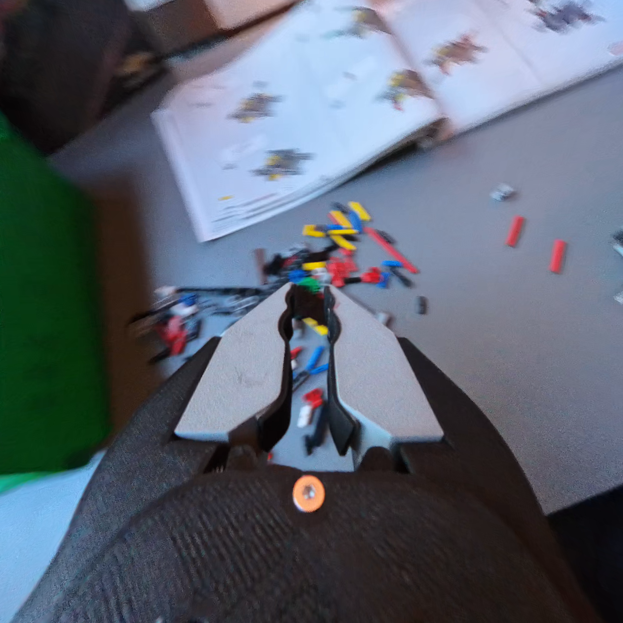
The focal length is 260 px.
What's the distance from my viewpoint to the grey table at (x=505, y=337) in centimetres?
22.9 cm

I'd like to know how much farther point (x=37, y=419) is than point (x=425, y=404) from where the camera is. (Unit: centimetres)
11.0 cm

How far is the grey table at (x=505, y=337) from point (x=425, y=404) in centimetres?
21.1 cm

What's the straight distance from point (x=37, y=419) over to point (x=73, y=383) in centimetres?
3.9 cm

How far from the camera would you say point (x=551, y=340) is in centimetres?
22.5 cm

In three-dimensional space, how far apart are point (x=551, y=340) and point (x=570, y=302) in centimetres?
3.9 cm

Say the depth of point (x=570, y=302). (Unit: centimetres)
22.9 cm

